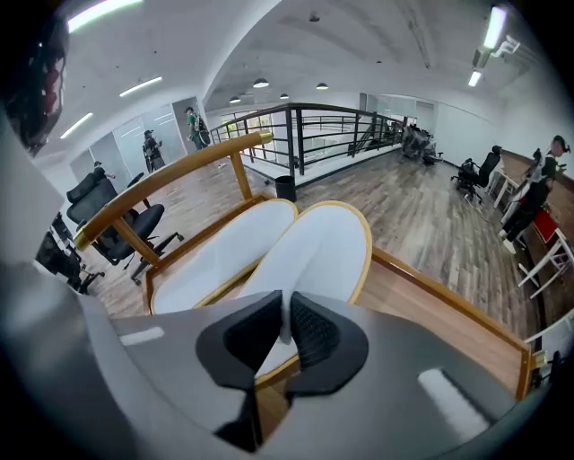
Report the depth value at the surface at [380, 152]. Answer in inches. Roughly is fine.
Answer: Around 112 inches.
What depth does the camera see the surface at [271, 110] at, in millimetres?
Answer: Approximately 1372 millimetres.
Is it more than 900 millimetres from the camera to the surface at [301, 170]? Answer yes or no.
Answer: Yes.
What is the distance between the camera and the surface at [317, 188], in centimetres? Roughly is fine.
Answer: Somewhere near 171 centimetres.
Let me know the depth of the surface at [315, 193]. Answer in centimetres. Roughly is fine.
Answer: Maybe 161 centimetres.
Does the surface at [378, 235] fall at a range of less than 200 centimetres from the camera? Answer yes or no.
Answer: Yes.
